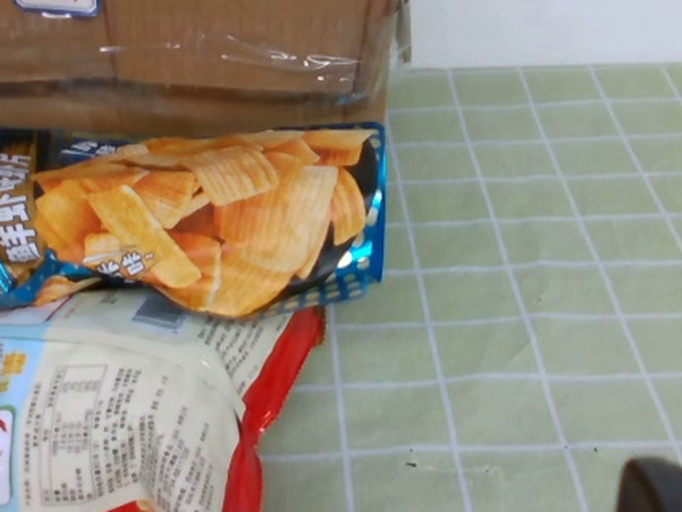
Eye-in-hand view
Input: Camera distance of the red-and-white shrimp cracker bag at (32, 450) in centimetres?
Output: 36 centimetres
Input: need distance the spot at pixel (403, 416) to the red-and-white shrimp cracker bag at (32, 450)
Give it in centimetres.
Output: 18 centimetres
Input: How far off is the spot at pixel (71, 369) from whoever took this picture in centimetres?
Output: 38 centimetres
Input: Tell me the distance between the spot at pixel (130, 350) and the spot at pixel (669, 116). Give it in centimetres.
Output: 44 centimetres
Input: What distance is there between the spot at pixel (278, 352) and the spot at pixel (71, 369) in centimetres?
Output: 10 centimetres
